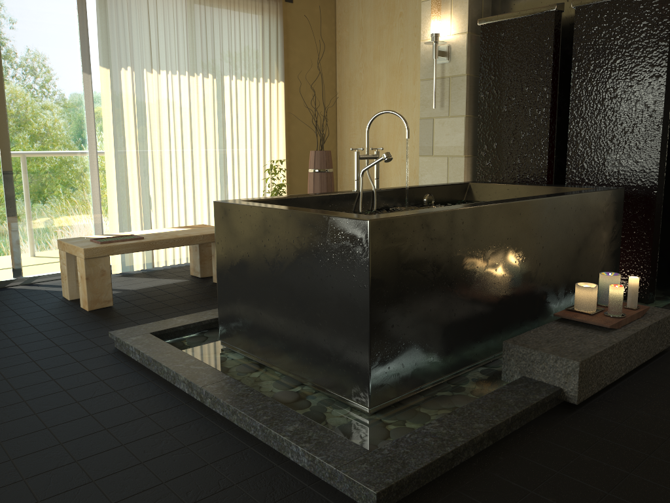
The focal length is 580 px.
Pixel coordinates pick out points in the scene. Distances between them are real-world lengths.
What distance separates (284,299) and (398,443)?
850 mm

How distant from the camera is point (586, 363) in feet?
7.24

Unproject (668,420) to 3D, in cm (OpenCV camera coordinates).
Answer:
(122, 65, 213)

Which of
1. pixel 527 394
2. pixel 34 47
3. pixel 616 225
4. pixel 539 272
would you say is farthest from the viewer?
pixel 34 47

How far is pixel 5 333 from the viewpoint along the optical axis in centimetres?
322

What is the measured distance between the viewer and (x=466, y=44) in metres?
4.42

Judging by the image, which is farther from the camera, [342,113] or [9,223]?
[342,113]

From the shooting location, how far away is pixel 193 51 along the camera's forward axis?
4891 mm

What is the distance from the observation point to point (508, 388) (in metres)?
2.23

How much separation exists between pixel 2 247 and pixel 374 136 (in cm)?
335

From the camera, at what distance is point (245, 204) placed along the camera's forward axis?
264 cm

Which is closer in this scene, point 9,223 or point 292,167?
point 9,223

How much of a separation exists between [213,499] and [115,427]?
63 centimetres

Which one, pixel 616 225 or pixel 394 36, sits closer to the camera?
pixel 616 225

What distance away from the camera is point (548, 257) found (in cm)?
291

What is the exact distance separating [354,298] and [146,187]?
3.15m

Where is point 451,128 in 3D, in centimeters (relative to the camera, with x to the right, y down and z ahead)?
(92, -90, 461)

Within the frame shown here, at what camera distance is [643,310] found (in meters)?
2.72

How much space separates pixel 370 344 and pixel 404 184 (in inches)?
139

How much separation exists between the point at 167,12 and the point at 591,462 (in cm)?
441

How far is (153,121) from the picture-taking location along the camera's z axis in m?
4.71

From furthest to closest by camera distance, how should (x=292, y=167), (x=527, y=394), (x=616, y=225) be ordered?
(x=292, y=167)
(x=616, y=225)
(x=527, y=394)

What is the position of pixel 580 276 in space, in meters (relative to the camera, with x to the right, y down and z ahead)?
(1.34, 0.19, 3.16)
